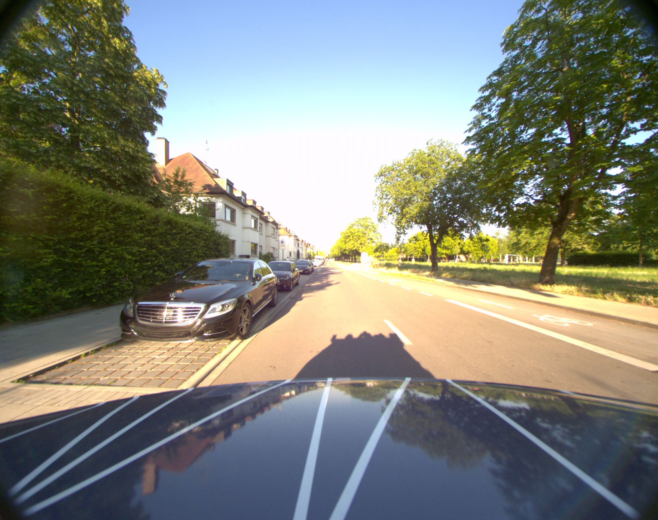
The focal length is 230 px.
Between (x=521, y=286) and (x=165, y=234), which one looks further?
(x=521, y=286)

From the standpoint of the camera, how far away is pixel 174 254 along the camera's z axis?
868 cm

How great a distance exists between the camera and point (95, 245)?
18.6ft

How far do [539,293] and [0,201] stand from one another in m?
14.9

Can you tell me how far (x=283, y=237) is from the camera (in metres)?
52.6

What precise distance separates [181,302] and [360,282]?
41.3ft

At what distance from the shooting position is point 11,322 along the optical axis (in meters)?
4.42

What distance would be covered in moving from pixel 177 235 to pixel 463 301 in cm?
1085

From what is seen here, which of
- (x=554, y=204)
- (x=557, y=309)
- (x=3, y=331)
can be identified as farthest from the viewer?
(x=554, y=204)

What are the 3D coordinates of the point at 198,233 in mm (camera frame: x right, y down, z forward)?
(-5895, -1284, 10332)

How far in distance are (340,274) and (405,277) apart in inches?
344

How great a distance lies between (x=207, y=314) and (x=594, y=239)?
44.0 m

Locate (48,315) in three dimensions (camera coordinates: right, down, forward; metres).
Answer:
(-5.97, 1.11, 4.90)

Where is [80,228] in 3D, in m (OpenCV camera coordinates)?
(-5.69, -0.77, 5.25)

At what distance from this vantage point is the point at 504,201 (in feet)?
34.1

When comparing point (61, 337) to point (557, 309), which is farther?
point (557, 309)

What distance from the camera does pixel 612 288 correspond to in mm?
9766

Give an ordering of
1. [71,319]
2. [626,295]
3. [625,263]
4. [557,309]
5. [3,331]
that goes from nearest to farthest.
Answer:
[3,331], [71,319], [557,309], [626,295], [625,263]

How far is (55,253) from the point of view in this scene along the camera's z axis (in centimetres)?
485

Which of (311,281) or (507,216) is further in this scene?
(311,281)

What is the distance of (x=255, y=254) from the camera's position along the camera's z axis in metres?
27.4

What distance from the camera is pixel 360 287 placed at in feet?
41.6

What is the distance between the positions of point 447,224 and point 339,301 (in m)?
14.5
